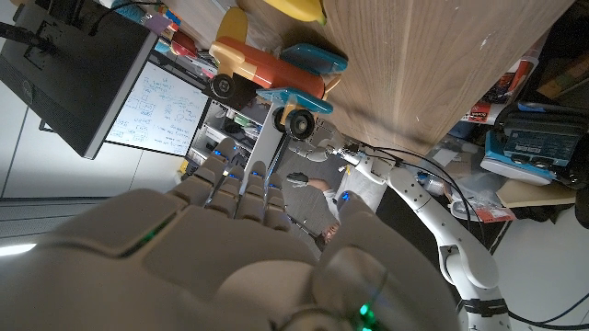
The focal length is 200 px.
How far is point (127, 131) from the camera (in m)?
1.86
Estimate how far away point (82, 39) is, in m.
0.58
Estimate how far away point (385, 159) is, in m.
0.57
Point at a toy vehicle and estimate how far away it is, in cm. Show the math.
Location: (287, 76)
Edge pixels: (210, 46), (326, 101)
Size in pixels = √((326 - 210)² + (101 - 46)²) = 128 px
Physical size ≈ 25.0 cm
Depth = focal length × physical size / size in pixels = 200 × 25.0 / 128 = 39.1 cm
